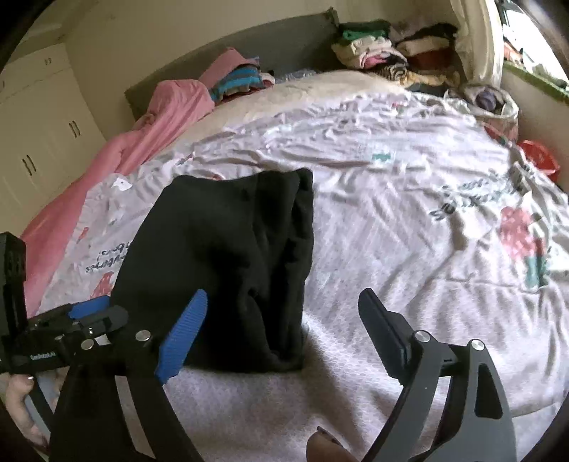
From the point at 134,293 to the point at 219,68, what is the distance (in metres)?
1.791

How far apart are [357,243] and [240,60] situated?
1722 mm

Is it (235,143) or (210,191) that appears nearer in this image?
(210,191)

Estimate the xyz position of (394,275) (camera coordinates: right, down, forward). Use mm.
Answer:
(92, 35, 161)

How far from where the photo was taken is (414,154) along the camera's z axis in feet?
0.910

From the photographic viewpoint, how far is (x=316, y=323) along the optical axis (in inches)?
5.93

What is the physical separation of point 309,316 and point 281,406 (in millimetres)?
74

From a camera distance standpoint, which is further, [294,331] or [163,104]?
[163,104]

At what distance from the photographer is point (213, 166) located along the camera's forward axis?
0.432 metres

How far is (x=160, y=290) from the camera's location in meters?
0.153

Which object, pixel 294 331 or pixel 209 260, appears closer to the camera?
pixel 294 331

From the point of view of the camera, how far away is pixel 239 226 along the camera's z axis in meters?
0.178

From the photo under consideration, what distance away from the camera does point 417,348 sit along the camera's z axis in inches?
2.29

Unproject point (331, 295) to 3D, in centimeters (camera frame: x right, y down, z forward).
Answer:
(3.9, 5.0, 16.9)

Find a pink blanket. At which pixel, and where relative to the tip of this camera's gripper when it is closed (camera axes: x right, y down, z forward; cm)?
[117, 156], offset (-77.3, -39.5, 62.7)

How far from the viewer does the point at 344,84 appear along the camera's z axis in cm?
82.6

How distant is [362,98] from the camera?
1.637 feet

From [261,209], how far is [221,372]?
0.488 feet
